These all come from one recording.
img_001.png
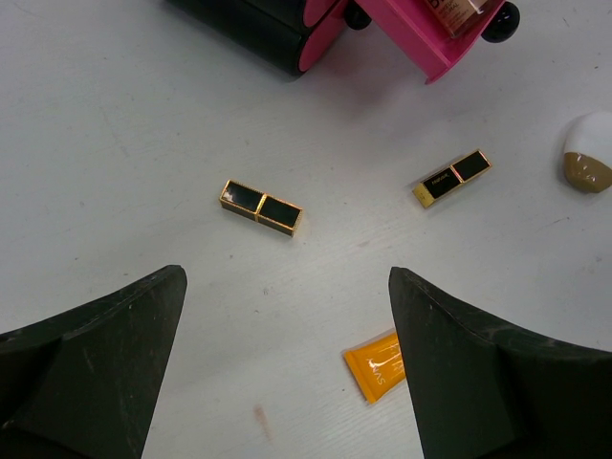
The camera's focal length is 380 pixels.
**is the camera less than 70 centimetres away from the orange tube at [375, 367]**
Yes

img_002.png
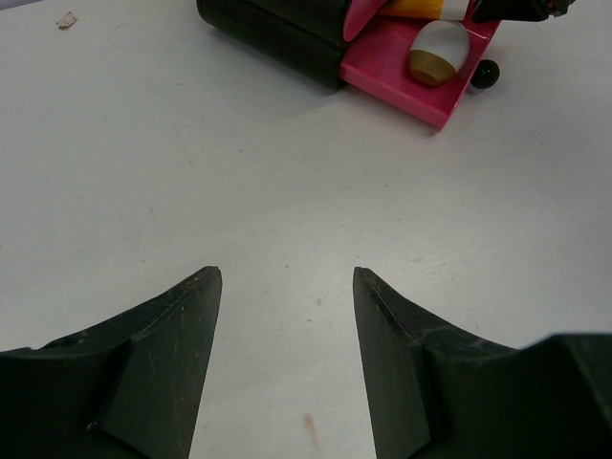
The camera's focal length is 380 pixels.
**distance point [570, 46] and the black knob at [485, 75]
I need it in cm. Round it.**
15 centimetres

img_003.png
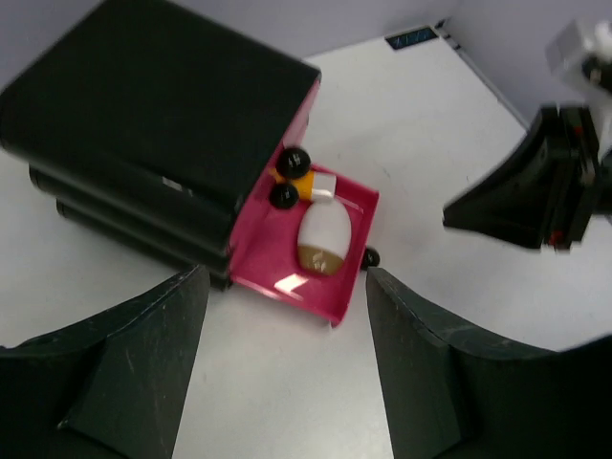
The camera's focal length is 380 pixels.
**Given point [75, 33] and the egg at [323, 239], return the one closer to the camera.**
Point [75, 33]

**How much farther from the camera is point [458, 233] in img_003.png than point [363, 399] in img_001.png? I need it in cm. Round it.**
18 centimetres

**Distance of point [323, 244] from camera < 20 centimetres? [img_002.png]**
No

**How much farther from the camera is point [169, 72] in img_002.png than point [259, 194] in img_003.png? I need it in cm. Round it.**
14 centimetres

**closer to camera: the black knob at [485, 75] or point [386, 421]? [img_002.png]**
Point [386, 421]

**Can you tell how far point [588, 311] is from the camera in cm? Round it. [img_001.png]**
35 centimetres

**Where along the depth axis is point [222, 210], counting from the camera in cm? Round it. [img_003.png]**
27 centimetres

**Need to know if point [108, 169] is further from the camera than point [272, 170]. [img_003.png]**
No

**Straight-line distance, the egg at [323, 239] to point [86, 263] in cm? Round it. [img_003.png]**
26 centimetres

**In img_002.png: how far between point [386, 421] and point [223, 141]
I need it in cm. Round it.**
37 centimetres

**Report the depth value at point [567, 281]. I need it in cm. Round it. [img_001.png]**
36 centimetres

